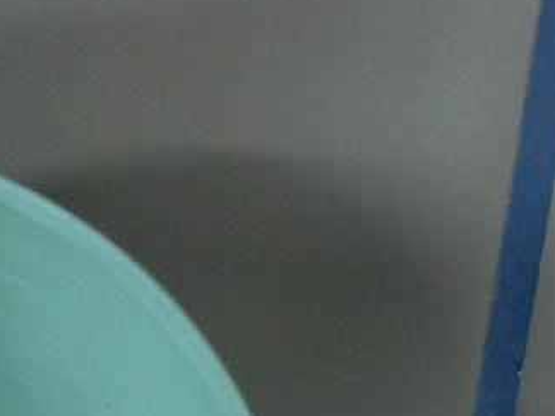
- Euclidean pixel column 537, row 264–pixel column 497, row 389 (millimetres): 31
- Euclidean pixel column 358, row 406–pixel column 155, row 59 (millimetres): 93
- Euclidean pixel column 286, row 197–pixel column 281, row 356 (millimetres): 37
- pixel column 286, row 197 distance from viewpoint (millimetres): 182
